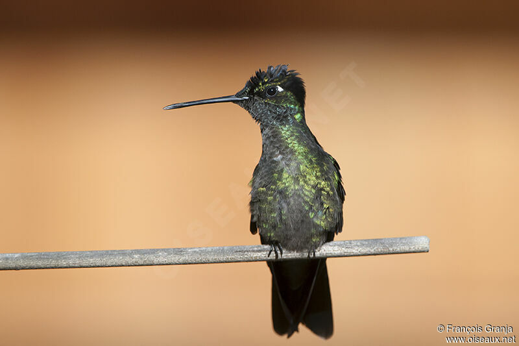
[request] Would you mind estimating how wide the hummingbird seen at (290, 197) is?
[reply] roughly 32 millimeters
